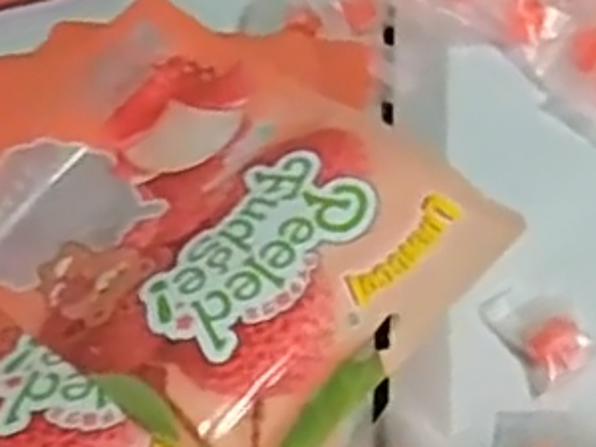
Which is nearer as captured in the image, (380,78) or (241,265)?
(241,265)

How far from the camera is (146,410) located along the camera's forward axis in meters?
0.407

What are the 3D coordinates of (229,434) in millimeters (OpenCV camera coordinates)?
(-24, 74, 401)

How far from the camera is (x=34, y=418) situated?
0.414 metres

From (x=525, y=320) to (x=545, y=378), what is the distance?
2.5cm

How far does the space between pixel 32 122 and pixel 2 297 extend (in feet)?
0.291

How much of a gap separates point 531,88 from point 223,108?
0.147 metres

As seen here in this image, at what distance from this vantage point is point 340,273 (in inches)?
16.92

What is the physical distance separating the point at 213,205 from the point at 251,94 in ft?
0.216

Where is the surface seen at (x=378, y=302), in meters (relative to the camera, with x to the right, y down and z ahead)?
(0.030, 0.030, 0.426)

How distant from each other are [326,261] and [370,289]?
0.020 metres

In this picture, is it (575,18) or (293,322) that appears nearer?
(293,322)

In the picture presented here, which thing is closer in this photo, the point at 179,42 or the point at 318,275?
the point at 318,275

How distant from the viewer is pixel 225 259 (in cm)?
44.1

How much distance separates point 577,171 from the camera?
524mm

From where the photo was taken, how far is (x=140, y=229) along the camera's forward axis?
1.558 ft

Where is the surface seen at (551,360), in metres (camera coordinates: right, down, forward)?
(0.100, 0.054, 0.448)

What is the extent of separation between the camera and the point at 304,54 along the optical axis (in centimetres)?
52.8

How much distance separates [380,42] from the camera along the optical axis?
0.569 meters

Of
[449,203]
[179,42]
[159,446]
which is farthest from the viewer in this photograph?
[179,42]

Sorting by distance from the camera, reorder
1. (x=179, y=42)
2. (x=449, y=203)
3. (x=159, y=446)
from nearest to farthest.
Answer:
(x=159, y=446) → (x=449, y=203) → (x=179, y=42)

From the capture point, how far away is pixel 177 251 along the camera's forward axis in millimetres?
455

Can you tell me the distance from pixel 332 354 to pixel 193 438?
0.192 ft
